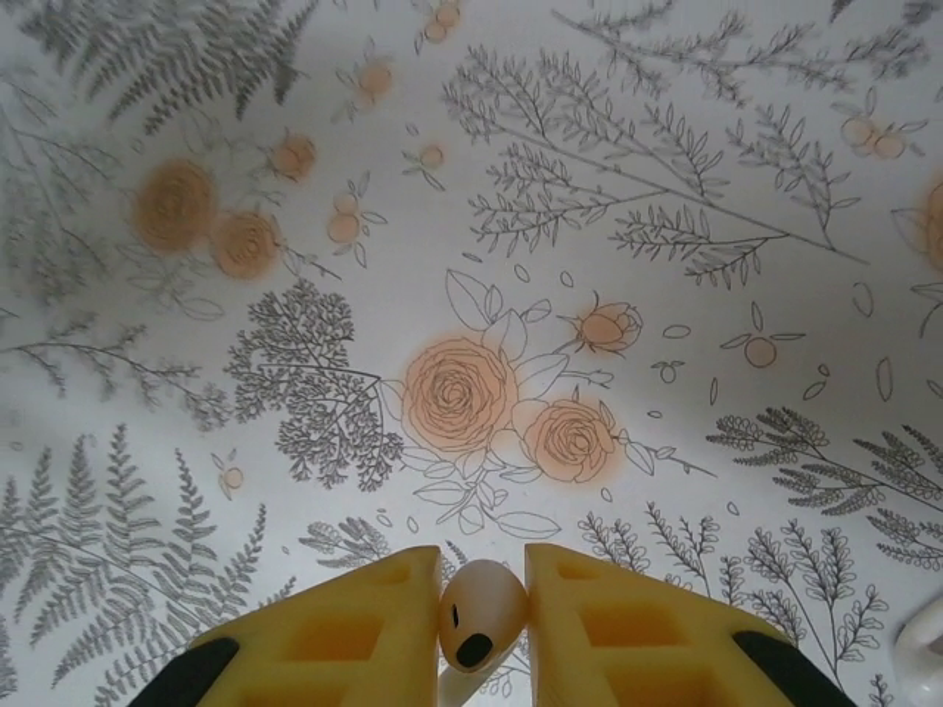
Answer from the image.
Estimate depth: the earbud located at x=482, y=607.
=> 7.7 cm
What's the actual width across the earbud located at x=482, y=607?
=> 1.2 cm
